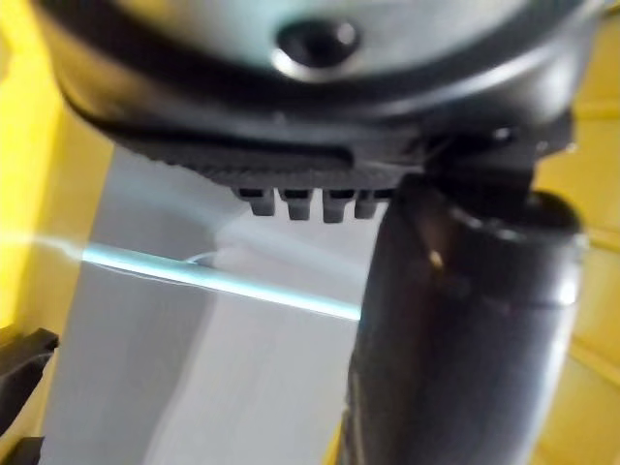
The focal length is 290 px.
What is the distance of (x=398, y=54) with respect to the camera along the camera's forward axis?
0.05m

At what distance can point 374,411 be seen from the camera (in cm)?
6.8

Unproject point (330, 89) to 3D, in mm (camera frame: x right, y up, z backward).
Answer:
(1, 27, -50)

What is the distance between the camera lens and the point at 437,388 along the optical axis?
0.06 meters

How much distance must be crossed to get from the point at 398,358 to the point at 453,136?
0.152 feet

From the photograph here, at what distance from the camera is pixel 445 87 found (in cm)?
4.8

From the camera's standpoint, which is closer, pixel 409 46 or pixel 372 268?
pixel 409 46

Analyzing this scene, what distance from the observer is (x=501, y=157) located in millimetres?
55

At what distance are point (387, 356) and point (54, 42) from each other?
3.31 inches

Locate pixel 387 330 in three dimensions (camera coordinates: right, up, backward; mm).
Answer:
(14, -19, -64)

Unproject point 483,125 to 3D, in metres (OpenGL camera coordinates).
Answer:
(0.029, 0.022, -0.053)

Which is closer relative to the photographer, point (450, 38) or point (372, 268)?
point (450, 38)

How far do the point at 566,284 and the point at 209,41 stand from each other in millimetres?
71

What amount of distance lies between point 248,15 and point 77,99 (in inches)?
1.42

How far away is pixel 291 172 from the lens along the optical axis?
0.207 feet

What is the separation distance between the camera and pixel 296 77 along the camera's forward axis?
5.0 cm

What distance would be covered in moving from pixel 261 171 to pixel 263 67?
0.02m

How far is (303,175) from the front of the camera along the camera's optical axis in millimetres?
65

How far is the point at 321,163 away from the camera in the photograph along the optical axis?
0.06 m
